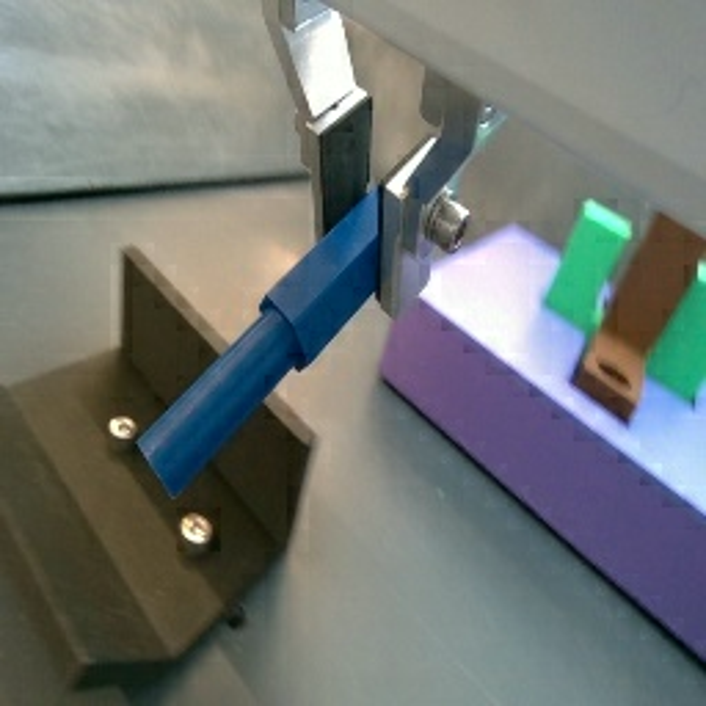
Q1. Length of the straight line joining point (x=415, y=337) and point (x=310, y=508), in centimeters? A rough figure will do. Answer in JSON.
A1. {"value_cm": 10}

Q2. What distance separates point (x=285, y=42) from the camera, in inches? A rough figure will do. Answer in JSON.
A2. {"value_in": 5}

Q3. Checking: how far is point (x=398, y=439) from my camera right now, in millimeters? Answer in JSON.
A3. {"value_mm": 250}

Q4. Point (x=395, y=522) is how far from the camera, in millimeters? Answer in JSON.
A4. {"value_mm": 208}

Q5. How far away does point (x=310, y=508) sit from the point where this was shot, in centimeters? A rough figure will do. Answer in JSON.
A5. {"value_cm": 20}

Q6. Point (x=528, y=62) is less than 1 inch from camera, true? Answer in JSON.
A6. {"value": false}

